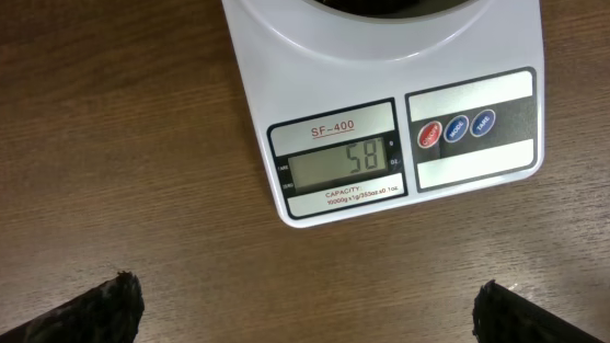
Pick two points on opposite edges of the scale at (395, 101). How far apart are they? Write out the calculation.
Physical size ≈ 15.5 cm
Opposite edges: (248, 101), (543, 101)
Apparent size = 543 - 248 = 295 px
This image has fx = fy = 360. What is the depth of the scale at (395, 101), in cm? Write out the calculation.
Distance from the camera = focal length · physical size / apparent size = 360 · 15.5 / 295 = 18.9 cm
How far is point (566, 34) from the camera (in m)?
0.199
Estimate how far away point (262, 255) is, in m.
0.224
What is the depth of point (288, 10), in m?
0.162
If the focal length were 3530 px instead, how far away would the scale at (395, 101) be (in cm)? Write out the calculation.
Distance from the camera = focal length · physical size / apparent size = 3530 · 15.5 / 295 = 185.5 cm
